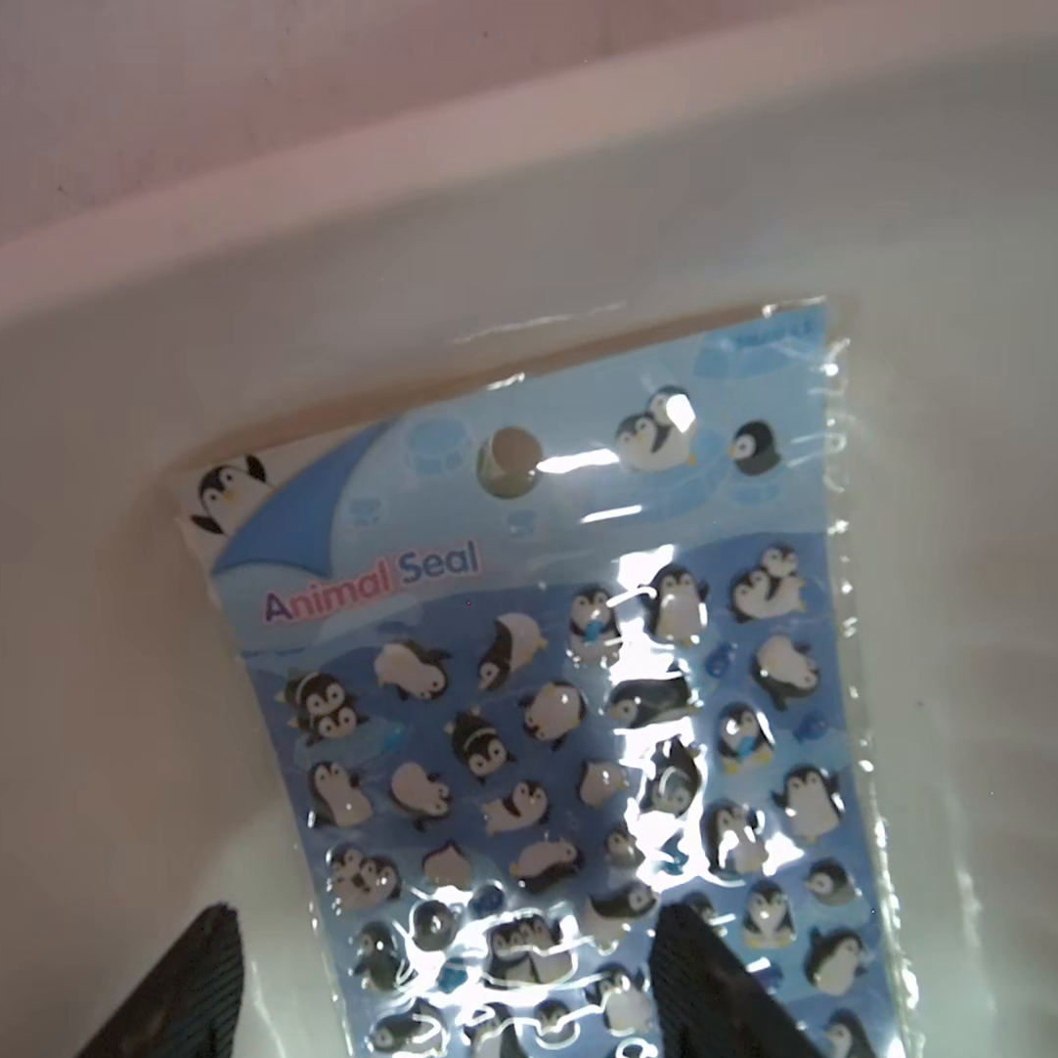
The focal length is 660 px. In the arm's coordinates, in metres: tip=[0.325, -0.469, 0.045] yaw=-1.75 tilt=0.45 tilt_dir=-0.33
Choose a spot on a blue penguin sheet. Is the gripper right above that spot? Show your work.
Blue penguin sheet: pixel (644, 690)
Where the gripper would land: (430, 863)
Gap right in the picture ≈ 0.039 m
Gap up in the picture ≈ 0.030 m
Picture right, in the arm's axes = (cos(yaw), sin(yaw)) = (cos(-1.75), sin(-1.75)) = (-0.178, -0.984)
Picture up, in the arm's axes = (-sin(yaw), cos(yaw)) = (0.984, -0.178)
Move = gap right · picture right + gap up · picture up = 0.039 · (-0.178, -0.984) + 0.030 · (0.984, -0.178) = (0.023, -0.044) m
Target = tip + move = (0.325, -0.469) + (0.023, -0.044) = (0.348, -0.513) m
Length of the move = √(0.023² + (-0.044)²) = 0.050 m
Lined up (within 0.02 m)? 0.050 ≥ 0.02, so no
